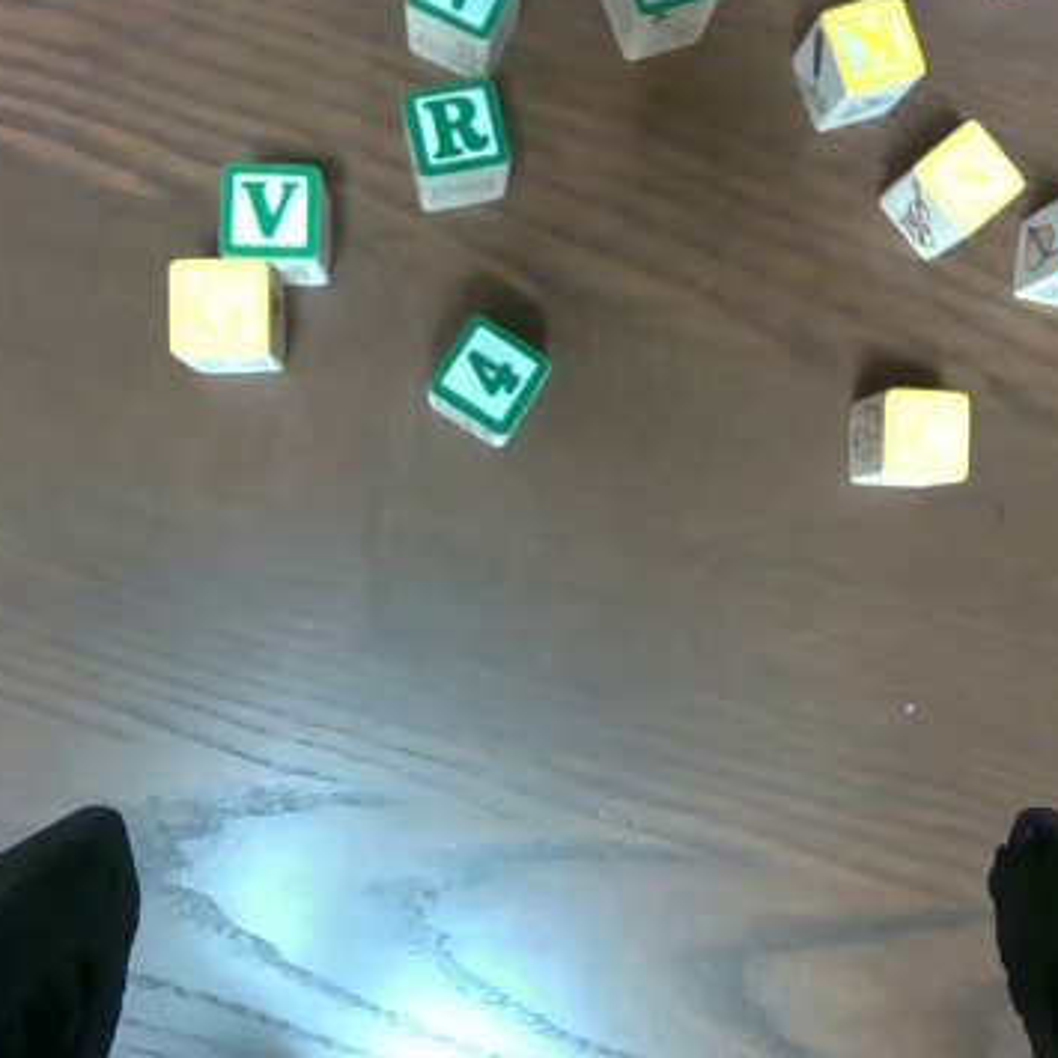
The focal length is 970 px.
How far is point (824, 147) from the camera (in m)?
0.353
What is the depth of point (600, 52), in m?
0.345
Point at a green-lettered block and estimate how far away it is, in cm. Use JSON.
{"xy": [496, 371], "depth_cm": 30.7}
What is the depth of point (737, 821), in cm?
34.1
